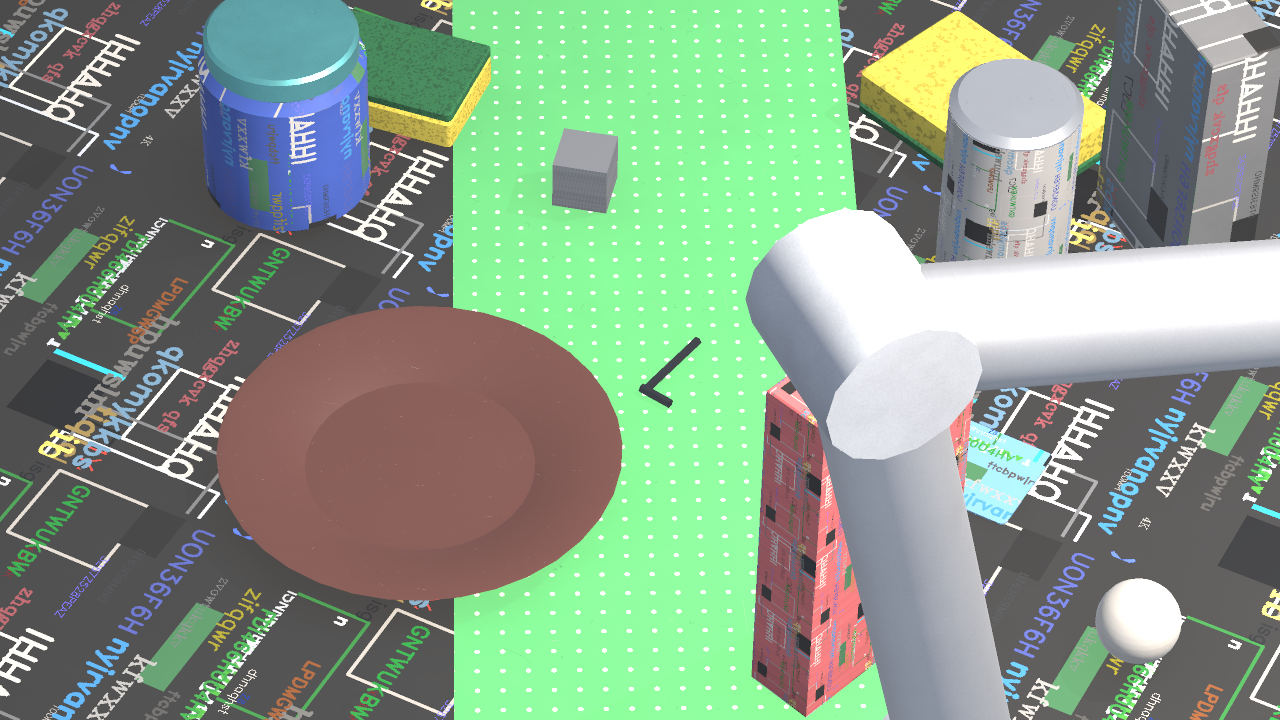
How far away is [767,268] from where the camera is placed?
1.735m

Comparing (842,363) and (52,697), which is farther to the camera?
(52,697)

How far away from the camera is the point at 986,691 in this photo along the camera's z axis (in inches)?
74.37

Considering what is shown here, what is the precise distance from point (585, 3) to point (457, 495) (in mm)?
370

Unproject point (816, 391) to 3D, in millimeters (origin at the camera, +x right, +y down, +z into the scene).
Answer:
(65, 12, 1709)

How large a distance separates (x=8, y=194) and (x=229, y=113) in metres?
0.144

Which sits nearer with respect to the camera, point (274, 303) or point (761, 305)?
point (761, 305)

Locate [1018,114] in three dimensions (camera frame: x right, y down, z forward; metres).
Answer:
(0.184, -0.119, 2.247)

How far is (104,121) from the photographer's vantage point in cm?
241.2

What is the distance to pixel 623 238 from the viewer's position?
235.6 cm

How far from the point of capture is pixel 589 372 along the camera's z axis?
2.267 metres

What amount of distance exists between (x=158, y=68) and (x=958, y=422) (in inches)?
22.13

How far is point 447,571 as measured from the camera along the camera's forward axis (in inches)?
85.79

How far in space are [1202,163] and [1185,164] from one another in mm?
15

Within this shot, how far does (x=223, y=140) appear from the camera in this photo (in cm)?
231.9

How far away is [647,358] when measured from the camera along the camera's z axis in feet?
7.534
